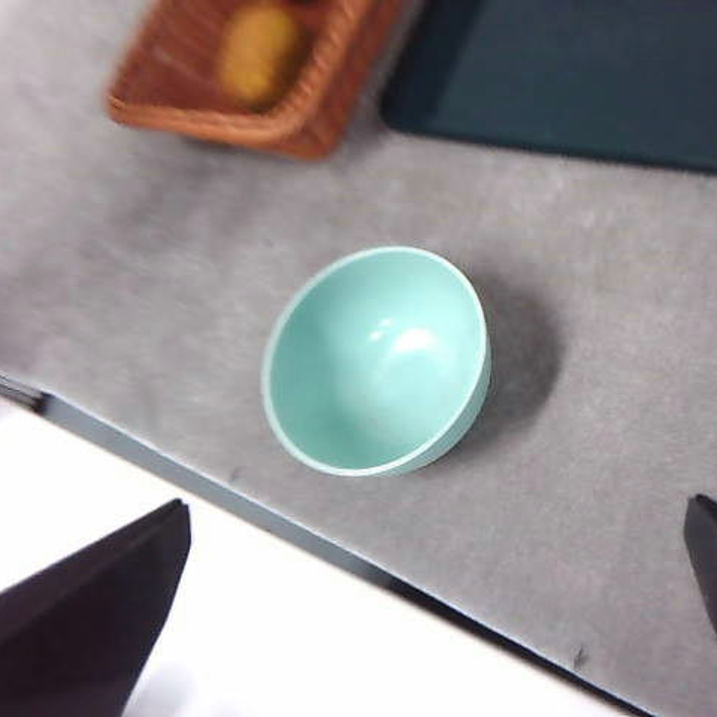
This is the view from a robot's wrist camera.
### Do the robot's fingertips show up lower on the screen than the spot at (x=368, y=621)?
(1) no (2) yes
(1)

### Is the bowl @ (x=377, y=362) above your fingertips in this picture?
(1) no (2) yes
(2)

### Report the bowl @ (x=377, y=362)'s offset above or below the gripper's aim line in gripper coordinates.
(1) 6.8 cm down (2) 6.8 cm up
(1)

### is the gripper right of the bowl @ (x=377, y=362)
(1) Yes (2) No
(1)

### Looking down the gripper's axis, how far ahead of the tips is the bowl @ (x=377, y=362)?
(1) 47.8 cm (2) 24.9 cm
(2)

